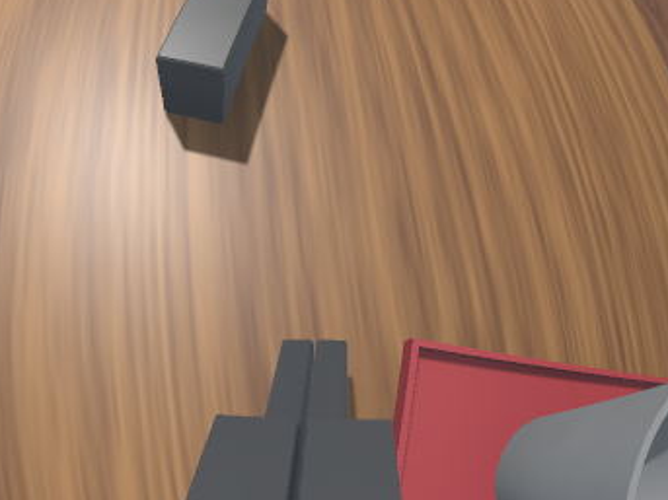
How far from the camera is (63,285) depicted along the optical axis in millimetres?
166

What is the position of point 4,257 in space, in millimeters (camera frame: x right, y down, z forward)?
(-131, 2, 163)

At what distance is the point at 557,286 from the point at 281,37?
17.7 centimetres

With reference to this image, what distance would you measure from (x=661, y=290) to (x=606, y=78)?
0.139 meters

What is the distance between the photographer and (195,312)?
0.174 meters

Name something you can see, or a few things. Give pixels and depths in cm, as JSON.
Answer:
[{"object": "block", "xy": [215, 34], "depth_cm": 16.7}]

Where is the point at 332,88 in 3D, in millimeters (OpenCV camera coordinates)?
(-1, -74, 215)

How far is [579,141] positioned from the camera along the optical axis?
0.241 m

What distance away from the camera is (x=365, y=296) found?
0.189 meters

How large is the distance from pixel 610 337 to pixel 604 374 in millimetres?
26

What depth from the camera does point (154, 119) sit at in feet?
0.633

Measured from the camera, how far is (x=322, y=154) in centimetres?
20.4

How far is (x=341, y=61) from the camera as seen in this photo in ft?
0.725

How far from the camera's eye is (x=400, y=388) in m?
0.178
